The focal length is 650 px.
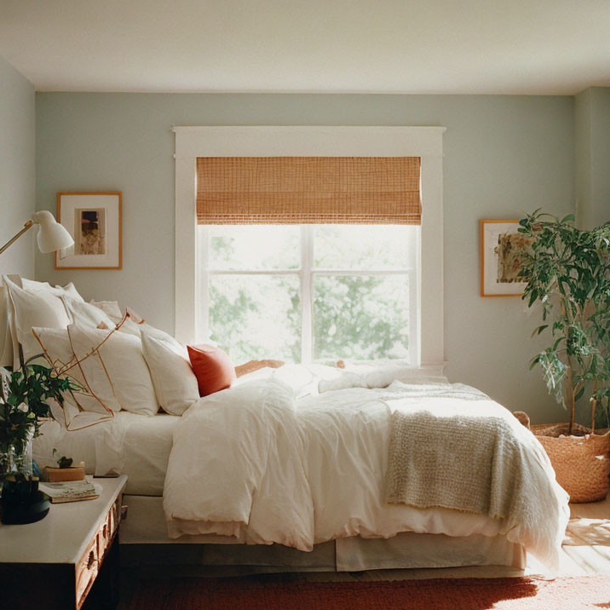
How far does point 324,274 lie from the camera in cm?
465

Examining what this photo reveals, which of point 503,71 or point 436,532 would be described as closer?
point 436,532

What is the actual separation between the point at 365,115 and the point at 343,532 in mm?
2952

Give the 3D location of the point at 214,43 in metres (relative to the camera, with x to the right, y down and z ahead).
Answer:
(-0.50, -1.44, 3.60)

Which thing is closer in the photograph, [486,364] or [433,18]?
[433,18]

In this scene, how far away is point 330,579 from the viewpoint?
2812mm

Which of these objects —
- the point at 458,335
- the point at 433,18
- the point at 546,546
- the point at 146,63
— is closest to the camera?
the point at 546,546

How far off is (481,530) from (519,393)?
6.62ft

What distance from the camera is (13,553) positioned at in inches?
74.3

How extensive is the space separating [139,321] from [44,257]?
1.11 meters

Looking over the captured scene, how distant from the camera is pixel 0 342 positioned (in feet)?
10.8

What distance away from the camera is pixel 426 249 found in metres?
4.58

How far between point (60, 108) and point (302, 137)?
1.67m

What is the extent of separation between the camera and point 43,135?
14.7ft

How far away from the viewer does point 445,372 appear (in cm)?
459

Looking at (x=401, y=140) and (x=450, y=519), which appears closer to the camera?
(x=450, y=519)

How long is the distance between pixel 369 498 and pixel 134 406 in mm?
1167

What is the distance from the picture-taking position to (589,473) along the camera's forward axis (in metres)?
3.88

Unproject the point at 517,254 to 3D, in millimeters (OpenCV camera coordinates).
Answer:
(1498, -357, 4566)

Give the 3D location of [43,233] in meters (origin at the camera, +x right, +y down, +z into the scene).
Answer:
(-1.09, -0.30, 2.69)

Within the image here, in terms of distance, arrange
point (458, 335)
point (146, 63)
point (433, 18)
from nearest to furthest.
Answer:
point (433, 18), point (146, 63), point (458, 335)

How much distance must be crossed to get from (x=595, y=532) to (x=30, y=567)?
2.83 meters

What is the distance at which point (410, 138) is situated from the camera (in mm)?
4573
